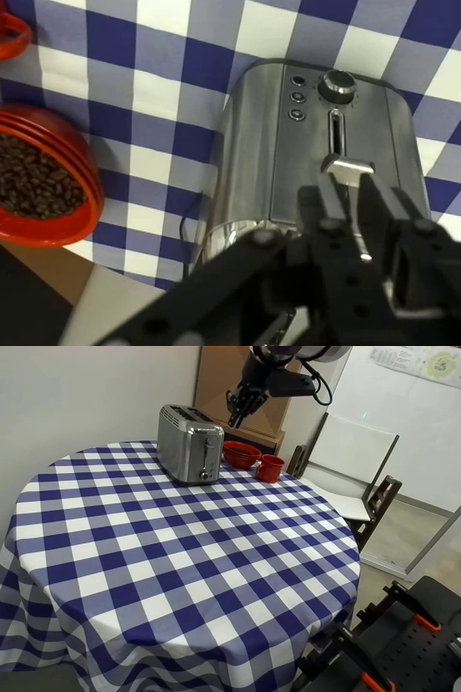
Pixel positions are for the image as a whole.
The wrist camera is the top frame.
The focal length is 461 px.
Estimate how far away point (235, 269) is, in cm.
10.8
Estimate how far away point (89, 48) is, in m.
0.389
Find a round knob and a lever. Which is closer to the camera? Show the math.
Round knob: at (337, 86), depth ≈ 33.0 cm
Lever: at (349, 166), depth ≈ 27.7 cm
Comparison: 27.7 < 33.0
Closer: lever
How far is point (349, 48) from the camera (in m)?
0.367
